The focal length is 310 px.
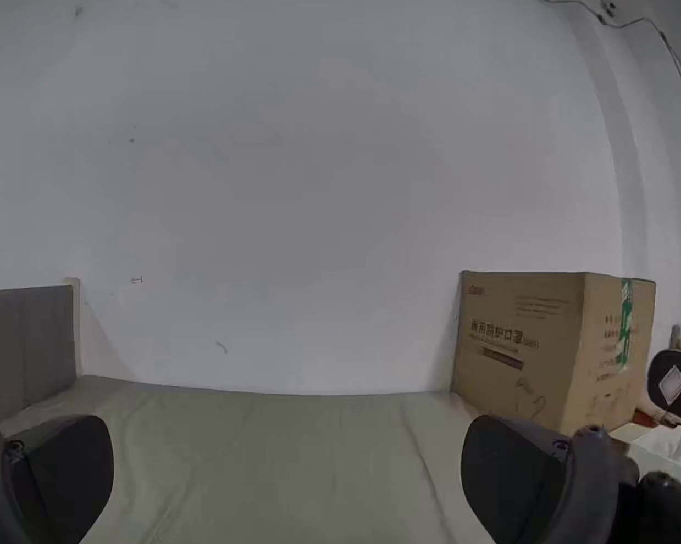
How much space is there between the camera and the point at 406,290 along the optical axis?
3.923 ft

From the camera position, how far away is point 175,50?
3.194 feet

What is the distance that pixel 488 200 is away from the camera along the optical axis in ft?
4.23

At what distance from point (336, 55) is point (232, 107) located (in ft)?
1.67

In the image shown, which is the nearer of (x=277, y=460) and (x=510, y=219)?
(x=277, y=460)

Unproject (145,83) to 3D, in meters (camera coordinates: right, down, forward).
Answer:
(-0.759, -0.789, 0.949)

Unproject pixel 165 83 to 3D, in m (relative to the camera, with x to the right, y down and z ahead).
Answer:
(-0.673, -0.777, 0.970)

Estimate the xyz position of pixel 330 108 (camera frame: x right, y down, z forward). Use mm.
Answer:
(-22, -641, 1127)

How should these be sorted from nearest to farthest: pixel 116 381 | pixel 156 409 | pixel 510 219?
pixel 156 409
pixel 116 381
pixel 510 219

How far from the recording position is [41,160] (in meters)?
0.84

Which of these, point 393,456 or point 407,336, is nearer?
point 393,456

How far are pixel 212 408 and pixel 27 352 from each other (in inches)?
24.22

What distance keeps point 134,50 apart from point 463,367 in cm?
193.5

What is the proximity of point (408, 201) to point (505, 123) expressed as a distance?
2.438 feet

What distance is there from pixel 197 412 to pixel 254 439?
0.23m

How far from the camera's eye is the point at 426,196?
3.987 ft

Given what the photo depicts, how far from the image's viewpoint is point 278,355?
108.1 centimetres

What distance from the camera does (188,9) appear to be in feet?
3.21

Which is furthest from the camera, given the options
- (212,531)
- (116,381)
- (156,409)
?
(116,381)

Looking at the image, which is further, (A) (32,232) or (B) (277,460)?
(A) (32,232)

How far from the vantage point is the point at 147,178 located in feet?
3.17

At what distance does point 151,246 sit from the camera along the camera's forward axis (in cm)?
97.3

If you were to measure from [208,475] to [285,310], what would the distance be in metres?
0.64
